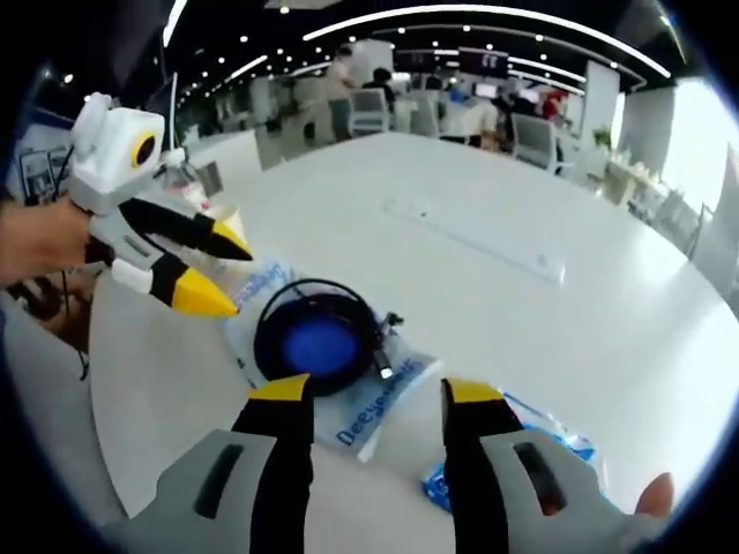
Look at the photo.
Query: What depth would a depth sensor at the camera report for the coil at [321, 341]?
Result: About 20.6 cm
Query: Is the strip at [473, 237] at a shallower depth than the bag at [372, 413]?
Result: No
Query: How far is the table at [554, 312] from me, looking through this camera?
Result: About 22.8 cm
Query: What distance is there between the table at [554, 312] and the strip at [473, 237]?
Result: About 16.1 cm
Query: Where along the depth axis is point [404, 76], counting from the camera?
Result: About 253.3 cm
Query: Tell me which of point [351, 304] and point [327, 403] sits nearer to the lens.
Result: Point [327, 403]
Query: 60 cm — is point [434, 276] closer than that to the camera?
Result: Yes
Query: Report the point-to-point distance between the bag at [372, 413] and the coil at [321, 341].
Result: About 8.1 cm
